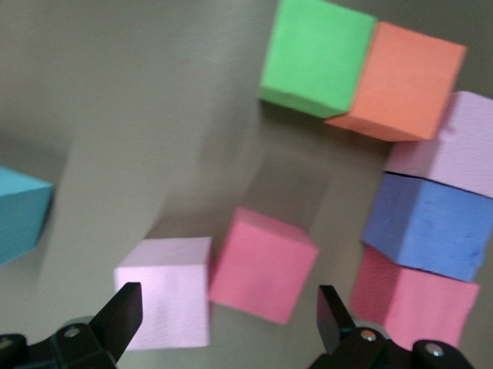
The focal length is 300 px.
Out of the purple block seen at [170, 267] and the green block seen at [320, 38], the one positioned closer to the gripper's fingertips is the purple block.
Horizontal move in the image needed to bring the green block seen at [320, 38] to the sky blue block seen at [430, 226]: right.
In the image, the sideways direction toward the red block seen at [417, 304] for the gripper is right.
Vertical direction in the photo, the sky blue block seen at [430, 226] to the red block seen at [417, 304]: down.
